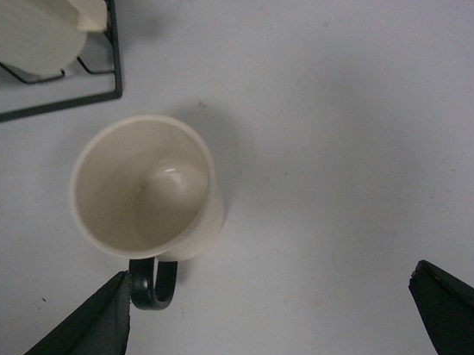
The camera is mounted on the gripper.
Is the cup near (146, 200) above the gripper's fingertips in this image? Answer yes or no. yes
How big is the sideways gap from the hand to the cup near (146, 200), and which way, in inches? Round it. left by 3 inches
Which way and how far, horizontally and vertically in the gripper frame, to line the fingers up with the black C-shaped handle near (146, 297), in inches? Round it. left by 2 inches and down by 4 inches
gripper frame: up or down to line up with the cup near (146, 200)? down
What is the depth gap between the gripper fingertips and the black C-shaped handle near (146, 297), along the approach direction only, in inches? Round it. 3 inches
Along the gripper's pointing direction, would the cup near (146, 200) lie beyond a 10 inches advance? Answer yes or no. no
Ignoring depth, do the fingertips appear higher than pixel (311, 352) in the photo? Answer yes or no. yes
